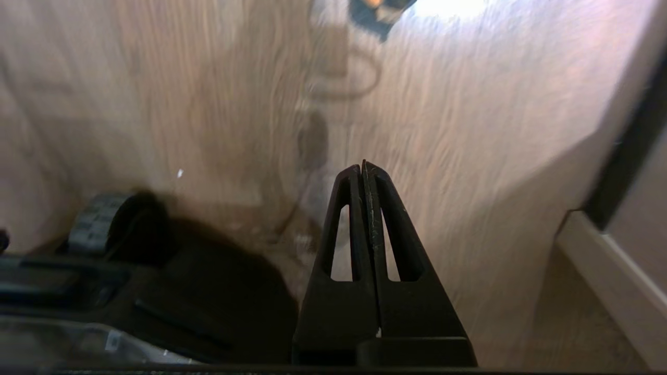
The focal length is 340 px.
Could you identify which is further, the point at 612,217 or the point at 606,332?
the point at 606,332

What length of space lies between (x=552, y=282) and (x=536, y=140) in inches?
11.06

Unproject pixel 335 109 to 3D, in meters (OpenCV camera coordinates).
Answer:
(0.005, -0.094, 0.430)

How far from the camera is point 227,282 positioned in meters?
0.480

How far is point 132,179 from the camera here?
506 millimetres

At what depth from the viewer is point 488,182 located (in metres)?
0.473

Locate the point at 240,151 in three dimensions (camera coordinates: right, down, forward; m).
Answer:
(-0.127, -0.044, 0.469)

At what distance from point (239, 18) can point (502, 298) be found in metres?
0.607

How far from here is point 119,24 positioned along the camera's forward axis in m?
0.391

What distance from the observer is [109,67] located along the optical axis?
41.9 cm

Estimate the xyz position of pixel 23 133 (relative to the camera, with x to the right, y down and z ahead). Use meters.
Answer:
(-0.442, -0.070, 0.477)

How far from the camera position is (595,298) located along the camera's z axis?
0.574m

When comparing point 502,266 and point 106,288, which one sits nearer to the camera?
point 106,288

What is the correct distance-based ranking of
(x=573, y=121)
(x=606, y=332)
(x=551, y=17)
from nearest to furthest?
(x=551, y=17), (x=573, y=121), (x=606, y=332)

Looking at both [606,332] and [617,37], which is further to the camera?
[606,332]

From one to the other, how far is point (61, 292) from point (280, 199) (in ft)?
0.904

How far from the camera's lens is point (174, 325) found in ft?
1.096

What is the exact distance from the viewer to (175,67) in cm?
41.5

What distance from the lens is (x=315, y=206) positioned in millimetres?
512

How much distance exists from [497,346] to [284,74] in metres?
0.656

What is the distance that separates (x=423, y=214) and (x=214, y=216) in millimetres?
327

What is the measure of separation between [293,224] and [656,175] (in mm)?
462

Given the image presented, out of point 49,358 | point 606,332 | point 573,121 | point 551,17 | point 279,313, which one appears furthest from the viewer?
point 606,332
